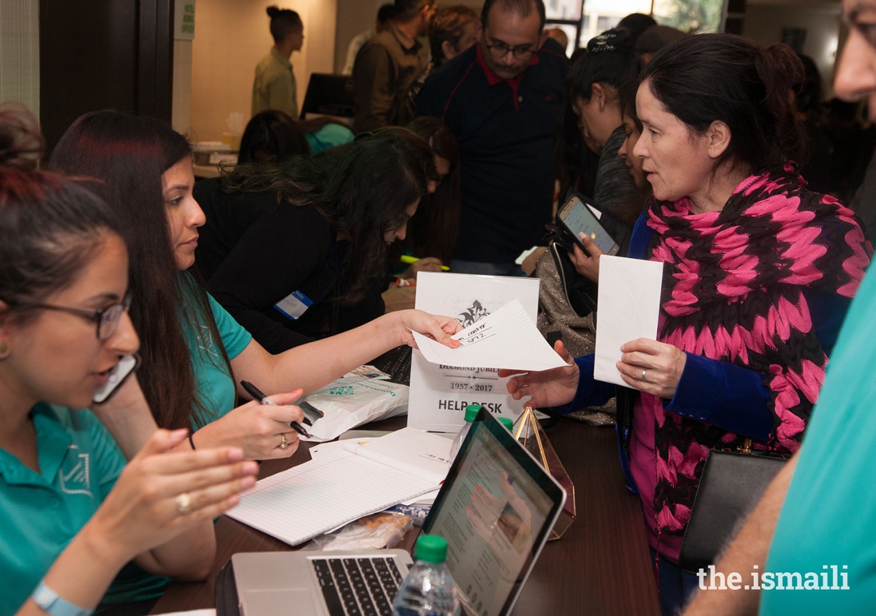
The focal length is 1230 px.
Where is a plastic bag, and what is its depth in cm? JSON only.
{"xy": [365, 534], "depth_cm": 165.5}
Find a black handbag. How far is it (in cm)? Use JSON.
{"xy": [723, 501], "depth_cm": 172.3}
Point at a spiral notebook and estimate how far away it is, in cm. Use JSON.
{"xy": [345, 484], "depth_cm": 178.2}
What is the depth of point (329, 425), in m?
2.006
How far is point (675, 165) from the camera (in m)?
1.961
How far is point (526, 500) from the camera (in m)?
1.420
